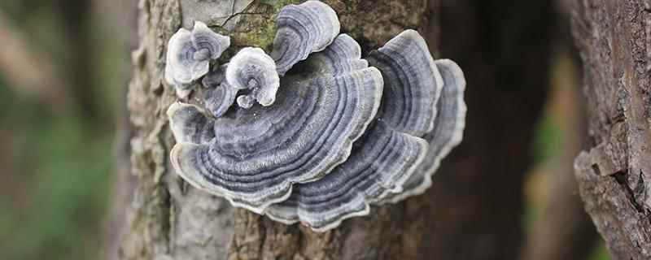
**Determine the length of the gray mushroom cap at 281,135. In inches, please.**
2.4

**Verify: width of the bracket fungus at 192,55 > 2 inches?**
no

